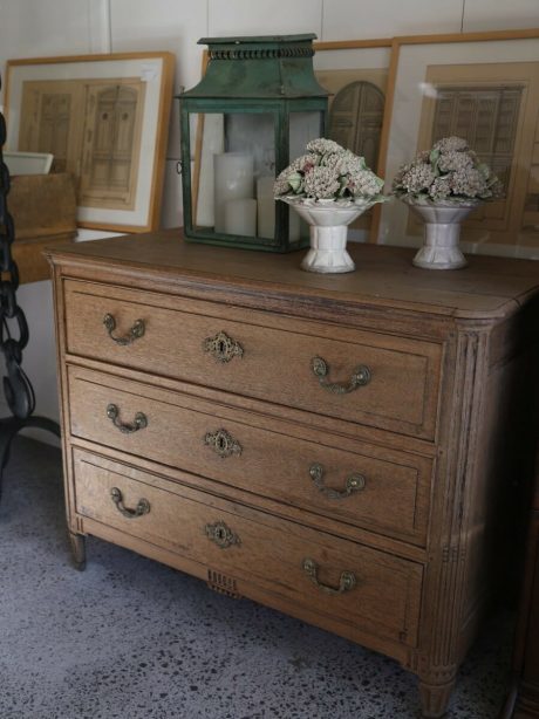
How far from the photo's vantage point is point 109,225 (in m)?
2.60

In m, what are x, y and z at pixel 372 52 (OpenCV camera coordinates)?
(0.26, -0.79, 2.02)

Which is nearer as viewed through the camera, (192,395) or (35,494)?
(192,395)

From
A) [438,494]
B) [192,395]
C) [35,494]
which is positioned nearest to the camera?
[438,494]

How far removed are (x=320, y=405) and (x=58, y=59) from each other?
1689mm

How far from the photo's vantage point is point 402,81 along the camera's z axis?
196cm

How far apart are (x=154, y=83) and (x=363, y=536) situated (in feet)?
5.04

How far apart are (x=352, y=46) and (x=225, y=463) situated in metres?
1.12

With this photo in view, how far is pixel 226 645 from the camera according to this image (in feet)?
6.43

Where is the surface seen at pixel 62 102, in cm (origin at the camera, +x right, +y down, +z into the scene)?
(-69, -86, 264)

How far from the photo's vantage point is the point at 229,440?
1778 millimetres

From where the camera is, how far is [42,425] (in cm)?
273

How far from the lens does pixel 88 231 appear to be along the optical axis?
8.81 ft

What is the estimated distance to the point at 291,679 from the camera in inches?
72.5

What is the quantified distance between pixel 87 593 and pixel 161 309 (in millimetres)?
886

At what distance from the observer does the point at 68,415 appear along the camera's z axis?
6.96ft

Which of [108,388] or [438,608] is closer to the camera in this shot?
[438,608]

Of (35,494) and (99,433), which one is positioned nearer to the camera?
(99,433)

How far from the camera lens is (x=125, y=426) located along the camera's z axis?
6.47 ft

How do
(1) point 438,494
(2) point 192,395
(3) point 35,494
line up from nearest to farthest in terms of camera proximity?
1. (1) point 438,494
2. (2) point 192,395
3. (3) point 35,494

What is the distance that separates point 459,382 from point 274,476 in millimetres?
496

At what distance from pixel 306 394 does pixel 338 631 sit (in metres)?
0.55

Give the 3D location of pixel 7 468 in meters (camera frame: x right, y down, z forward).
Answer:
(-0.97, 0.41, 2.93)
